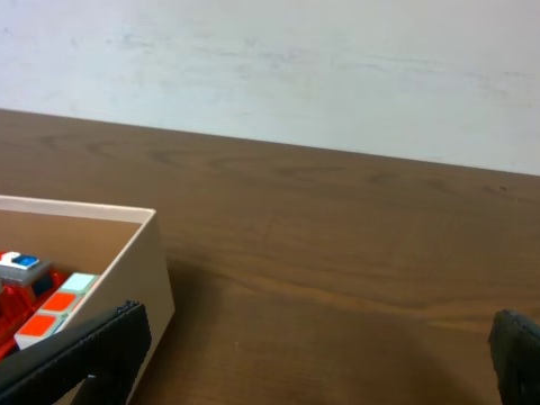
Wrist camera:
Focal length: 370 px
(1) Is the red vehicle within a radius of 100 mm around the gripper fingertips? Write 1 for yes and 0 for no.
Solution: 0
